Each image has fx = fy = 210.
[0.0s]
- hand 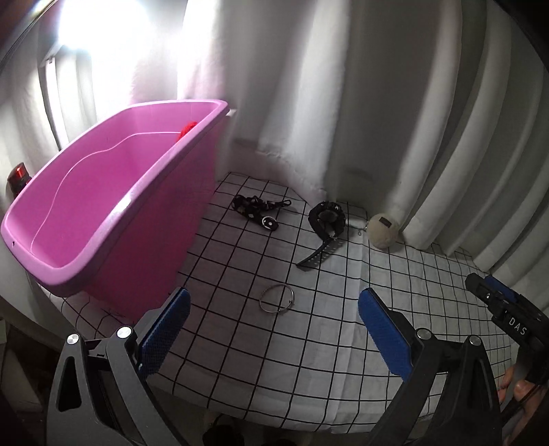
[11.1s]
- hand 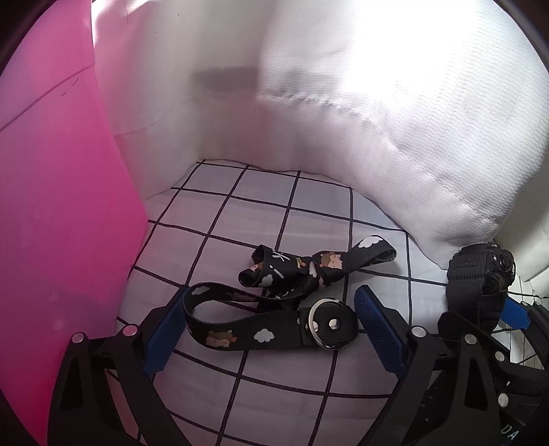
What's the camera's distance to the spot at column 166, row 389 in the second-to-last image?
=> 7 inches
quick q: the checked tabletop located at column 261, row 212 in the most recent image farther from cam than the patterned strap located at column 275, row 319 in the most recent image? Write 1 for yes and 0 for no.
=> 1
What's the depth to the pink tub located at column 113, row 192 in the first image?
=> 13 inches
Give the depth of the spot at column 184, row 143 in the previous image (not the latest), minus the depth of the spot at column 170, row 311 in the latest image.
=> 4 inches
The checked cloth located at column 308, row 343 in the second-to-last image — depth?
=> 10 inches
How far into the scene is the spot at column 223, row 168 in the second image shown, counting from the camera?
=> 7 inches
